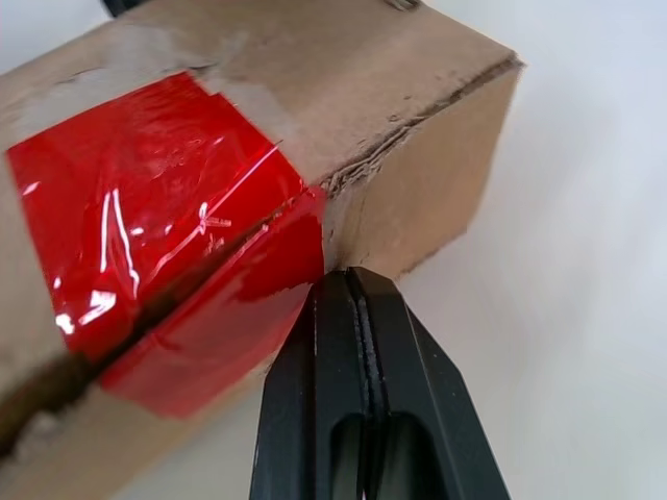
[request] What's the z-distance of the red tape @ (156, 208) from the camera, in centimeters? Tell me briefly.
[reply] In camera coordinates, the red tape @ (156, 208) has a depth of 7.4 centimeters.
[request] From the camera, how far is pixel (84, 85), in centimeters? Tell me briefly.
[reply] The depth of pixel (84, 85) is 8.9 centimeters.
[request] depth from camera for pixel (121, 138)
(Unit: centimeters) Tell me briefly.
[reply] In camera coordinates, pixel (121, 138) has a depth of 7.9 centimeters.
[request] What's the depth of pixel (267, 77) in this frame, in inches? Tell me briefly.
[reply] Pixel (267, 77) sits 3.5 inches from the camera.
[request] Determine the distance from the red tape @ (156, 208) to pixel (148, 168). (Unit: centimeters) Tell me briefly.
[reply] The distance of the red tape @ (156, 208) from pixel (148, 168) is about 1.1 centimeters.
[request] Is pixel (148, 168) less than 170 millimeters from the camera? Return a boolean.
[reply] true
